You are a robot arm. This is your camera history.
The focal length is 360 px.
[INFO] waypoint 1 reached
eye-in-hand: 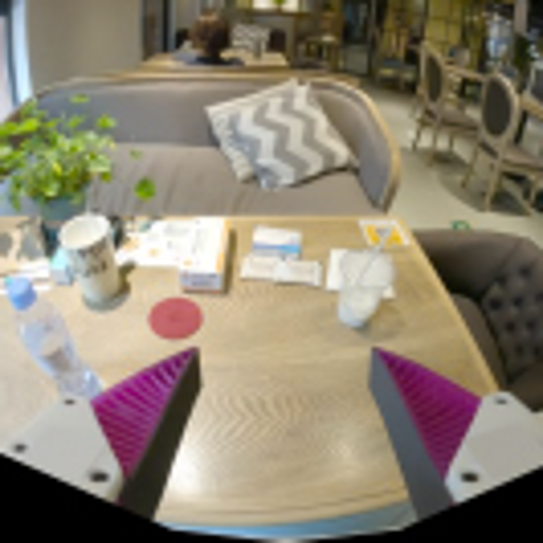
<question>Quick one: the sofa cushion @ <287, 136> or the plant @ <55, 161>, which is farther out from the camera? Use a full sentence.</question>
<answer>Of the two, the plant @ <55, 161> and the sofa cushion @ <287, 136>, the farther is the sofa cushion.</answer>
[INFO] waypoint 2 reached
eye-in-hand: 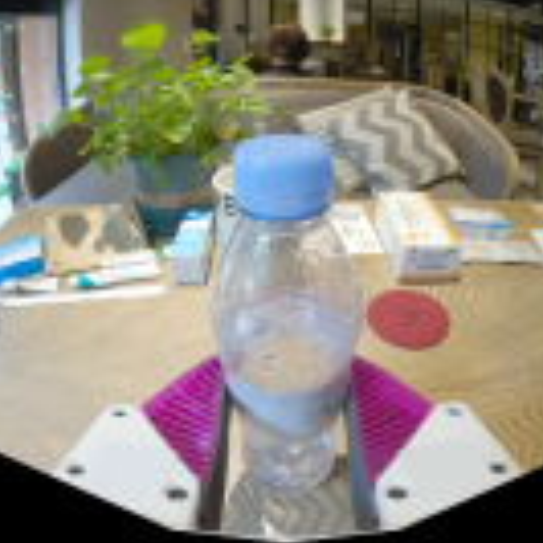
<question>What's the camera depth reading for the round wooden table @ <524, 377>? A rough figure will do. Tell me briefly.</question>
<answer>The depth of the round wooden table @ <524, 377> is 26cm.</answer>
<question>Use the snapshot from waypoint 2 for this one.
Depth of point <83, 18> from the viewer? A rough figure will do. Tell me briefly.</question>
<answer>Point <83, 18> sits 126cm from the camera.</answer>
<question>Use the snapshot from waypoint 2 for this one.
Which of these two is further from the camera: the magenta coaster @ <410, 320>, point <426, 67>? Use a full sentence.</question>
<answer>Comparing the magenta coaster @ <410, 320> with point <426, 67>, the object at greater depth is point <426, 67>.</answer>
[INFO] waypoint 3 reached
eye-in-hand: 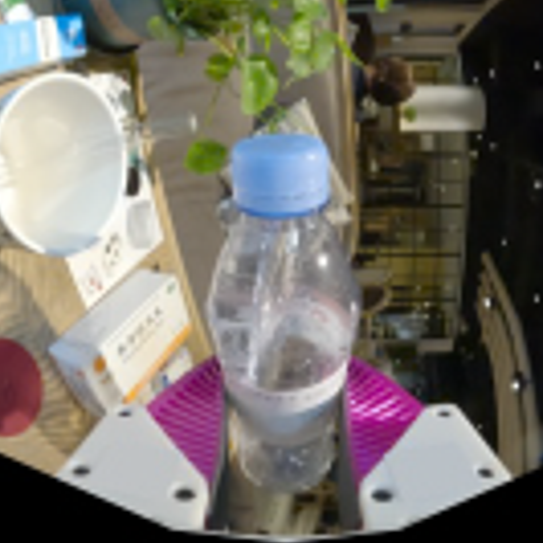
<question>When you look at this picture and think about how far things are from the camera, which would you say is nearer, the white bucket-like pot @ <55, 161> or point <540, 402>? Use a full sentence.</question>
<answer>Of the white bucket-like pot @ <55, 161> and point <540, 402>, the shallower in depth is the white bucket-like pot @ <55, 161>.</answer>
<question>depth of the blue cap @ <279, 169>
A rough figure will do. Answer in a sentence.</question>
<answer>The camera's distance to the blue cap @ <279, 169> comes out to 8cm.</answer>
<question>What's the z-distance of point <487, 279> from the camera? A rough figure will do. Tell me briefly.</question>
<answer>From the lens, point <487, 279> is about 513cm away.</answer>
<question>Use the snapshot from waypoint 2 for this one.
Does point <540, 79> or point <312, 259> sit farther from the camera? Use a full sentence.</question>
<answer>As for point <540, 79> and point <312, 259>, the farther away is point <540, 79>.</answer>
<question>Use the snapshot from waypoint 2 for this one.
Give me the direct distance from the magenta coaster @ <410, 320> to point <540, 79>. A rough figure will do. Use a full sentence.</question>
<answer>The distance of the magenta coaster @ <410, 320> from point <540, 79> is about 715cm.</answer>
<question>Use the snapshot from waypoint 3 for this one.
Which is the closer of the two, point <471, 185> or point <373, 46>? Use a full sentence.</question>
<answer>Measured from the camera, the closer of point <471, 185> and point <373, 46> is point <373, 46>.</answer>
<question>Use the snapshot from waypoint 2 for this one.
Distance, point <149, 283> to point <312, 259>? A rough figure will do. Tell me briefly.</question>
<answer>From point <149, 283> to point <312, 259> it is 35cm.</answer>
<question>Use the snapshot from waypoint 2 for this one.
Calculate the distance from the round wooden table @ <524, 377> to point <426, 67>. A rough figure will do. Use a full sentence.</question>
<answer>The segment joining the round wooden table @ <524, 377> and point <426, 67> has a length of 625cm.</answer>
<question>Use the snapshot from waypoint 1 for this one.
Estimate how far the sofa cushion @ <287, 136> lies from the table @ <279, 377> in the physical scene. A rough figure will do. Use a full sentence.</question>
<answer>Measured in 3D, the distance from the table @ <279, 377> to the sofa cushion @ <287, 136> is 105cm.</answer>
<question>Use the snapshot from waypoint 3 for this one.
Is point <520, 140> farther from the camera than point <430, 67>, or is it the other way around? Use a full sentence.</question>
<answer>From the camera's viewpoint, the farther of point <520, 140> and point <430, 67> is point <430, 67>.</answer>
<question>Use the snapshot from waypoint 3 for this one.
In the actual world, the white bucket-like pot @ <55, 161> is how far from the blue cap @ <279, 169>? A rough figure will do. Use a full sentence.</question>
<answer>The distance of the white bucket-like pot @ <55, 161> from the blue cap @ <279, 169> is about 15cm.</answer>
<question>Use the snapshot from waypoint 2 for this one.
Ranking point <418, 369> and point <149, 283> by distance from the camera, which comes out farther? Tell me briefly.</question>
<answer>For point <418, 369> versus point <149, 283>, the deeper object is point <149, 283>.</answer>
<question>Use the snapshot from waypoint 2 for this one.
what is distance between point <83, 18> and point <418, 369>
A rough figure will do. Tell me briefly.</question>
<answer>Taking depth into account, point <83, 18> and point <418, 369> are 197cm apart.</answer>
